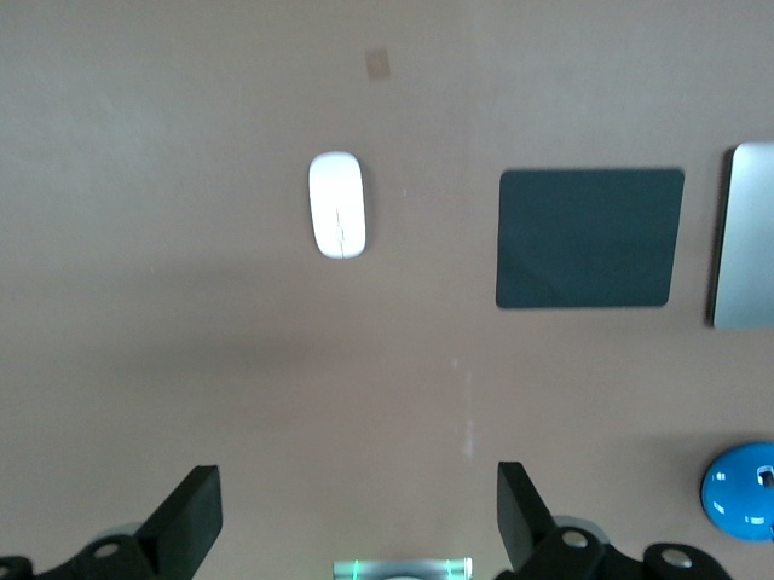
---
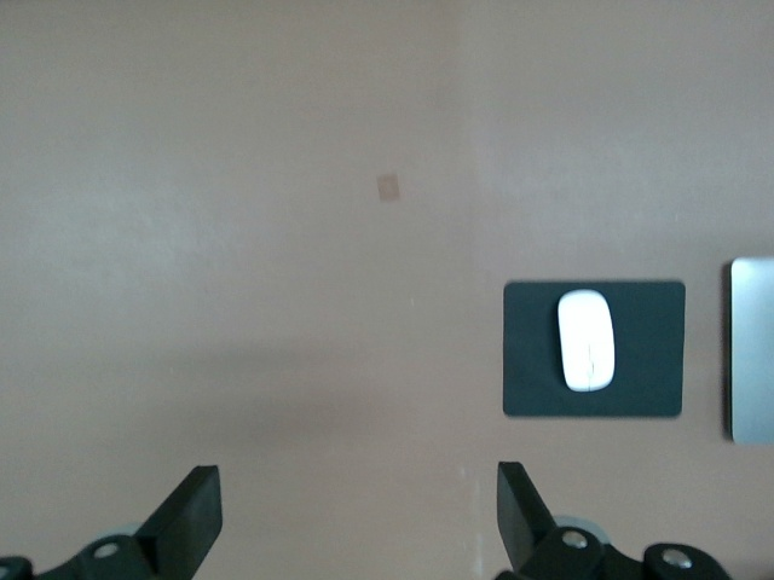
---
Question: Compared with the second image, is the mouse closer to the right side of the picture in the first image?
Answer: no

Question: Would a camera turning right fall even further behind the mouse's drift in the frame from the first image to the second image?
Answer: no

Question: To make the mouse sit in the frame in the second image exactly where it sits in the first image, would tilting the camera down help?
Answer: yes

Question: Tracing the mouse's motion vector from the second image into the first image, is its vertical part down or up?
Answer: up

